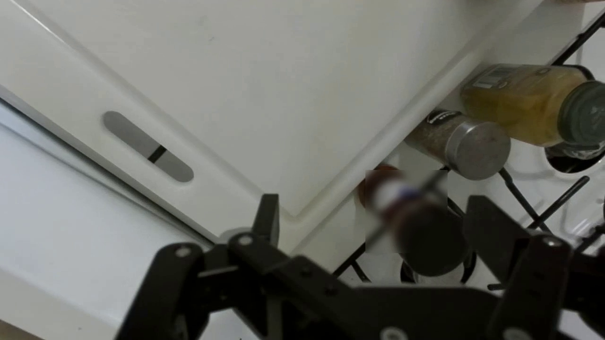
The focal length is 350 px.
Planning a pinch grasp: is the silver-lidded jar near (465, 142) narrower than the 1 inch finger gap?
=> No.
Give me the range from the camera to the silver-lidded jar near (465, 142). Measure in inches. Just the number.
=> 9.7
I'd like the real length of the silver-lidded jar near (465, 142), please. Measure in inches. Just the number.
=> 2.7
